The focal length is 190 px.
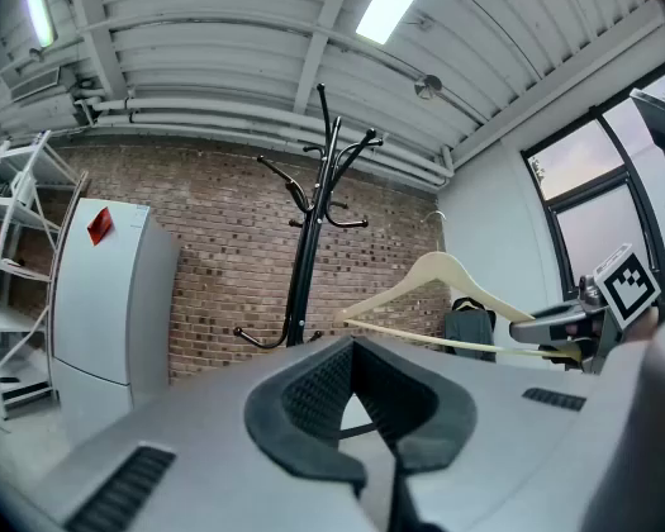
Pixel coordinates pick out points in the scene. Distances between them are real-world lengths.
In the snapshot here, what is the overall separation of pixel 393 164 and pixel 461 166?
1000 millimetres

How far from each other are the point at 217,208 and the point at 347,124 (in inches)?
59.12

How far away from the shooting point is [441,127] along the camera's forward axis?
5.158 feet

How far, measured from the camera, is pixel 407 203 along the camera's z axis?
2055 millimetres

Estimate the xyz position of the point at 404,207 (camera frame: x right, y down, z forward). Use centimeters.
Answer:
(82.5, -67.5, 202.5)

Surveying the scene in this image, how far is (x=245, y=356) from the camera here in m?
1.26

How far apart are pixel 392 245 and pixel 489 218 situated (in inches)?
43.17

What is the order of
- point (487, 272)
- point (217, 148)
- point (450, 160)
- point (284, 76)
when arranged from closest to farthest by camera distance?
point (284, 76) → point (217, 148) → point (487, 272) → point (450, 160)

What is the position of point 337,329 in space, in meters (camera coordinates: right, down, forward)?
(0.036, 0.520, 1.523)

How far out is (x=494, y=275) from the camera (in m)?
1.50

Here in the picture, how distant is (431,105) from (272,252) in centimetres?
203.0

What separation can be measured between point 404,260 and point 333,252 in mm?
778

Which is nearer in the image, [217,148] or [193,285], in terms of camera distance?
[193,285]

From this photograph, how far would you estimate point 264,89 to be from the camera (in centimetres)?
127.3

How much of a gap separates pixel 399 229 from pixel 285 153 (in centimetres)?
139.8

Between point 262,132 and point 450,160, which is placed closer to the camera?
point 262,132

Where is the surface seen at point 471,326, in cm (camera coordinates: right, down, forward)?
(127.0, 58.8, 147.7)

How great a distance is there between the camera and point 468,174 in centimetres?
178.1

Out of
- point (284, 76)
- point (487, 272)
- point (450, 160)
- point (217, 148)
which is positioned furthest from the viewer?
point (450, 160)

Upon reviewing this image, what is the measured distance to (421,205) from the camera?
2126 millimetres

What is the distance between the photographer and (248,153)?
59.60 inches

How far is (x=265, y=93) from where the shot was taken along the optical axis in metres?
1.31
